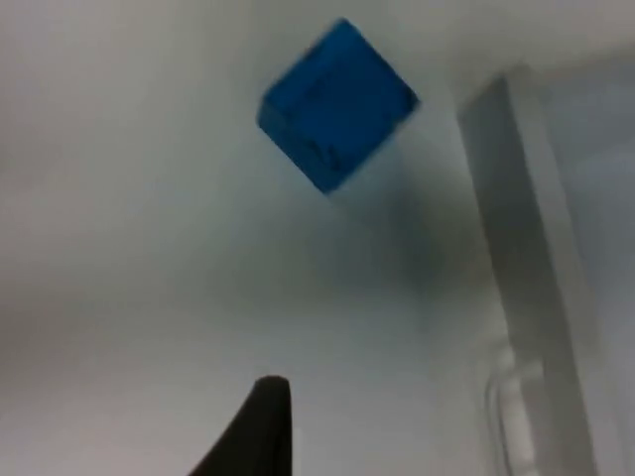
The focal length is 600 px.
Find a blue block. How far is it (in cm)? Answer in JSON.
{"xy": [340, 101], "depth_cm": 25.5}
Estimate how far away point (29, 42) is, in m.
0.28
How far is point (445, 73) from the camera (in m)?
0.32
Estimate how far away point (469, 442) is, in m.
0.31
